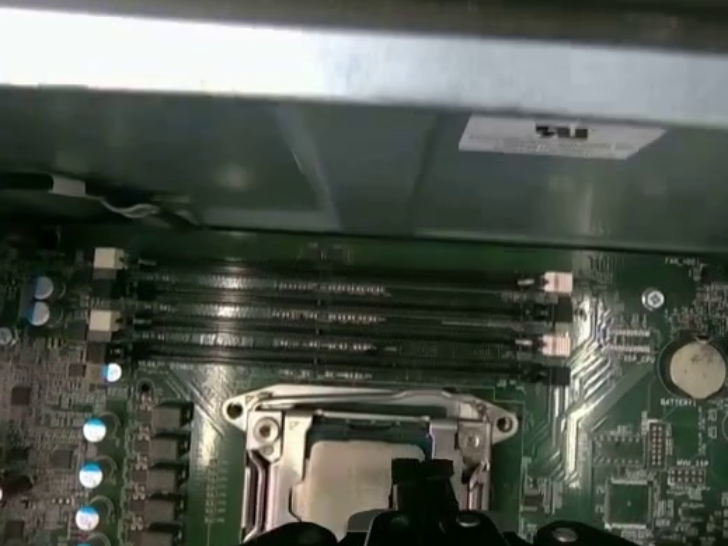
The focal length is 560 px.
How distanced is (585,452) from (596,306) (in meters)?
0.051

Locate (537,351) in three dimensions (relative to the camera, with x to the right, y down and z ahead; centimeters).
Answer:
(5.8, 2.6, 18.4)

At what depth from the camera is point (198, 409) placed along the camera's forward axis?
0.640ft

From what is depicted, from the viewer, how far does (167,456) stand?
0.188 meters

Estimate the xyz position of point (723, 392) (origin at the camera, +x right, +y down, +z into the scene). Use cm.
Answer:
(12.8, 4.3, 19.2)

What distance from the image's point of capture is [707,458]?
191 millimetres

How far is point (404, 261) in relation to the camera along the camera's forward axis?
19.6cm

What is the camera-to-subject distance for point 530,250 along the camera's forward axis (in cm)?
19.2

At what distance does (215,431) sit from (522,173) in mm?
140

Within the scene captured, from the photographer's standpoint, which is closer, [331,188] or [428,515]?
[428,515]

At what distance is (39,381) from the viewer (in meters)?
0.197

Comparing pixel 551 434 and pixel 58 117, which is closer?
pixel 58 117

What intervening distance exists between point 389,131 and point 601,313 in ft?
0.446

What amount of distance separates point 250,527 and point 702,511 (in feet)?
0.515

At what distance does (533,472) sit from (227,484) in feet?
0.348

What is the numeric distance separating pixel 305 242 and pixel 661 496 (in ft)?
0.506

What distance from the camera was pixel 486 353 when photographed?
0.192 meters

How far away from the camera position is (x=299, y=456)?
187 millimetres

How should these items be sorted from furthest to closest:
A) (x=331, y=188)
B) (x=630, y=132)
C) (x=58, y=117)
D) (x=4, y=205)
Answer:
(x=4, y=205) > (x=331, y=188) > (x=58, y=117) > (x=630, y=132)

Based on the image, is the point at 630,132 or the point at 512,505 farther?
the point at 512,505

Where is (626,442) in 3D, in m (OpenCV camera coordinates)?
(0.093, 0.060, 0.192)

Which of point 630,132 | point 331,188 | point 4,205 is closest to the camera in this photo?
point 630,132

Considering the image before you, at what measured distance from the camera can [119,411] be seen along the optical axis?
196mm
